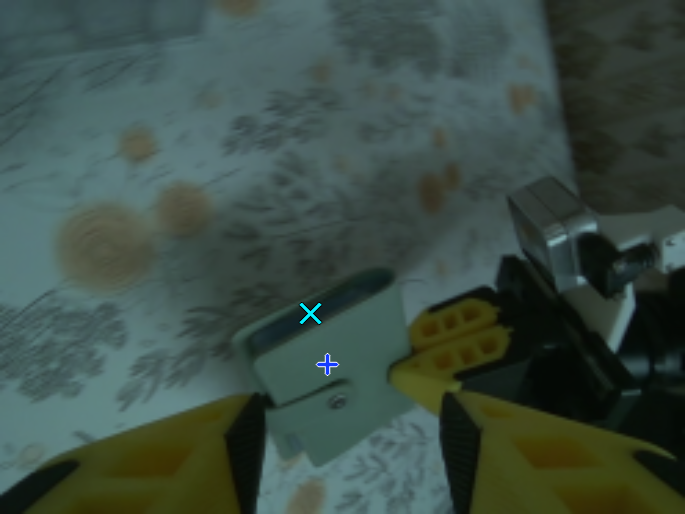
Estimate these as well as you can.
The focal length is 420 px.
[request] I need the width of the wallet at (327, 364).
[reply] Around 7.4 centimeters.
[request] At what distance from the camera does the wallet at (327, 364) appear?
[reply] Around 19.2 centimeters.
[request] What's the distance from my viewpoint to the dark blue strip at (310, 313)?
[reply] Around 18.3 centimeters.
